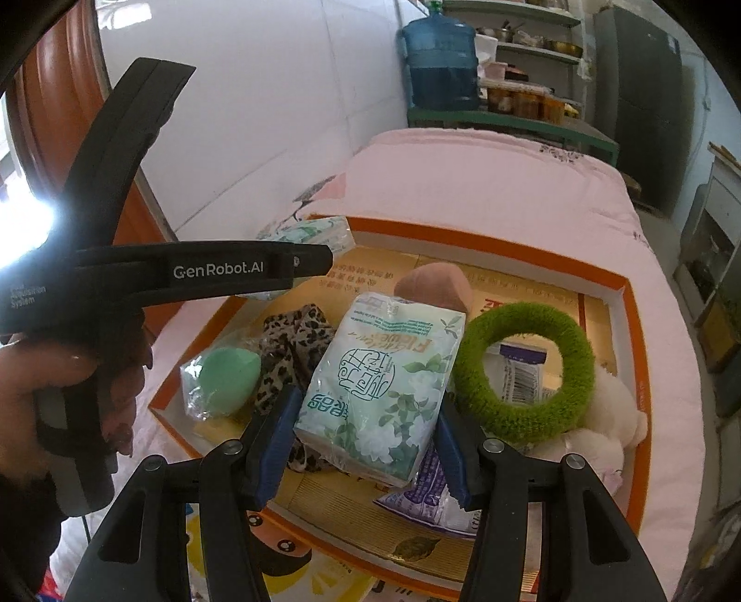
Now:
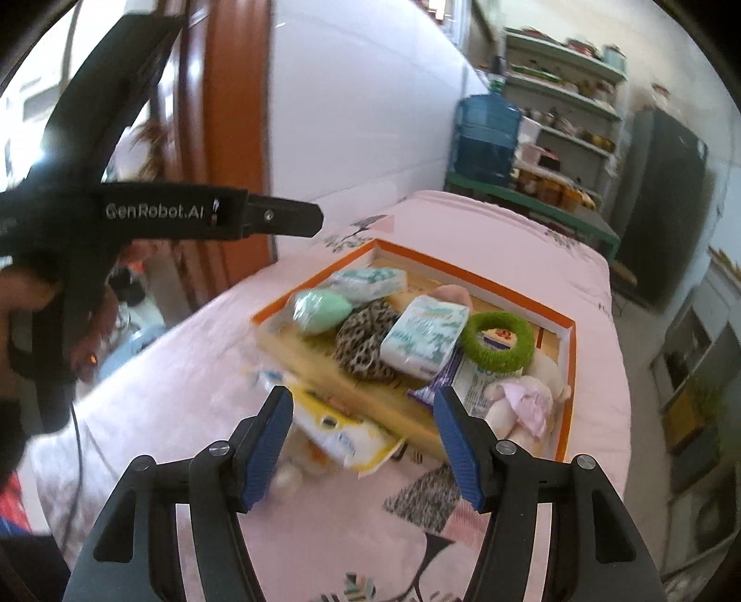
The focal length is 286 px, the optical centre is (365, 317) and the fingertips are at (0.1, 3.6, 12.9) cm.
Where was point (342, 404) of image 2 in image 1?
[274, 536]
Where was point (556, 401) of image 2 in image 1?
[627, 448]
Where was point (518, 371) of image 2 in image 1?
[571, 429]
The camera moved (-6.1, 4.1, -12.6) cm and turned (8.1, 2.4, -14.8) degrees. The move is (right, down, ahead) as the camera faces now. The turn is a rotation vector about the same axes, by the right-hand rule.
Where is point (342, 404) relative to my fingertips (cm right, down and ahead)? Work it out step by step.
In image 1: (274, 536)
Lens distortion: too large to triangulate
Depth ≈ 21.9 cm
Right of the camera ≈ -1.8 cm
Down from the camera ≈ 7.0 cm
Offset = (right, down, depth) - fingertips = (-1.8, 7.0, 21.9) - (0.1, 3.6, 12.9) = (-1.9, 3.4, 9.0) cm
Between the fingers? no
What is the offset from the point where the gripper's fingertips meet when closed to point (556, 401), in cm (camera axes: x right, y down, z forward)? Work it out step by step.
In image 1: (627, 448)
Lens distortion: too large to triangulate
Depth ≈ 20.4 cm
Right of the camera ≈ 16.9 cm
Down from the camera ≈ 7.4 cm
Offset = (right, down, depth) - fingertips = (16.9, 7.4, 20.4) - (0.1, 3.6, 12.9) = (16.8, 3.8, 7.5) cm
Between the fingers? no
